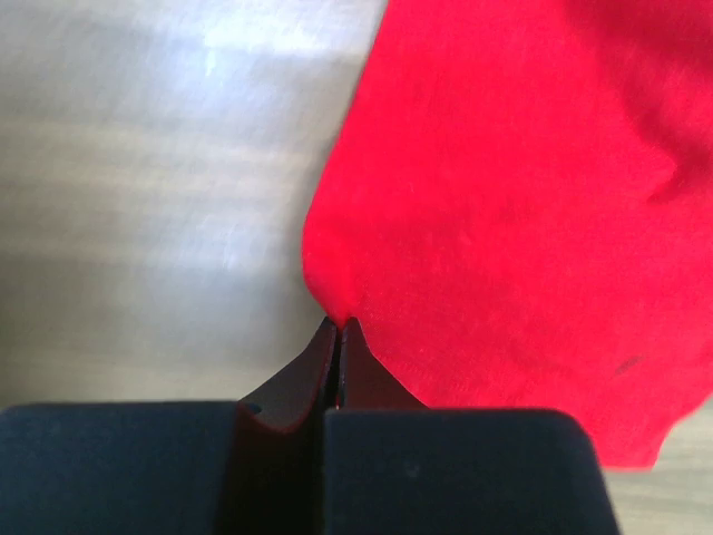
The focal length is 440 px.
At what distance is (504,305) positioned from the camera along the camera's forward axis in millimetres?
152

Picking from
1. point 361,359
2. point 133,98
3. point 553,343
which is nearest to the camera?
point 361,359

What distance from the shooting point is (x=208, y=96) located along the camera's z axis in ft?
0.416

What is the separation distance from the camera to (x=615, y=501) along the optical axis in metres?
0.190

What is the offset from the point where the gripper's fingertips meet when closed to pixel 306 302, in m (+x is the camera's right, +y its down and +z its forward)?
(-0.012, -0.008, 0.002)

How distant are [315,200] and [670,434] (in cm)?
17.3

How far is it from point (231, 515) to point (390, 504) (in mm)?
16

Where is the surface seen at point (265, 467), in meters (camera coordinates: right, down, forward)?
(-0.011, 0.022, 0.049)

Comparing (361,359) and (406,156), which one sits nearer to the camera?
(361,359)

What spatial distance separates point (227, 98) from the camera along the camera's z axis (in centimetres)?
12.7

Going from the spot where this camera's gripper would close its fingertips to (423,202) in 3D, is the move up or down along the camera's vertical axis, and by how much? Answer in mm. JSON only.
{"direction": "up", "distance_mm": 41}

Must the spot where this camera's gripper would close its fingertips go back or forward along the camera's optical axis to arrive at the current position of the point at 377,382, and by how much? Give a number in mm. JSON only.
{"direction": "back", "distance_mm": 59}

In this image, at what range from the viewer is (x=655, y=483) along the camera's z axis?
7.39 inches

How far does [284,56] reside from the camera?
124mm

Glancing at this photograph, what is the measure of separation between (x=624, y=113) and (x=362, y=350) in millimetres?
109

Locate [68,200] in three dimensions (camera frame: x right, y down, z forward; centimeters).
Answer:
(-9.1, -2.3, 13.6)

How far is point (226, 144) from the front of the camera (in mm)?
132

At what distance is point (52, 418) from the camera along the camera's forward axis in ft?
0.109

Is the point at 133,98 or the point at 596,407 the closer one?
the point at 133,98

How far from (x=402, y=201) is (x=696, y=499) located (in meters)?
0.192

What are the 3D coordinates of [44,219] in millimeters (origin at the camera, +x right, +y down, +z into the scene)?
(-100, -17, 137)

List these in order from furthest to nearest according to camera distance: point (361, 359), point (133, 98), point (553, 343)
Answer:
1. point (553, 343)
2. point (133, 98)
3. point (361, 359)

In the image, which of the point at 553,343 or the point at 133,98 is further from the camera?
the point at 553,343

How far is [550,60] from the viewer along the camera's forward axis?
127 millimetres

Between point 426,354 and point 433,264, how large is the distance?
0.034 m

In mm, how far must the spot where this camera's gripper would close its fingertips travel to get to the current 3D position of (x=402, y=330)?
22

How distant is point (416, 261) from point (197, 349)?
0.084 meters
